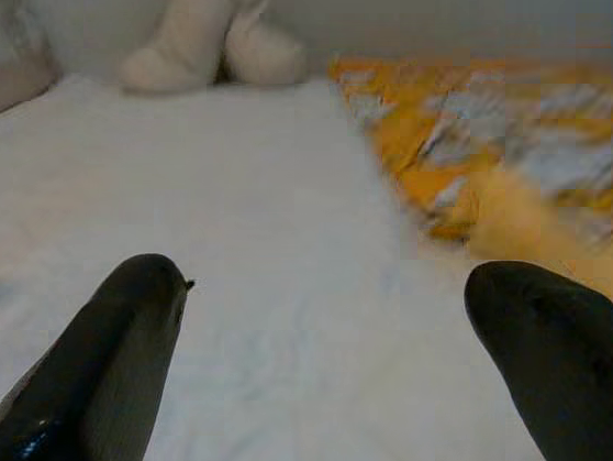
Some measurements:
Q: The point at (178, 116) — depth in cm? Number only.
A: 92.7
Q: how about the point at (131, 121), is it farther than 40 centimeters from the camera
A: yes
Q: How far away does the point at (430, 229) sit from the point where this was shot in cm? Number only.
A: 49.9
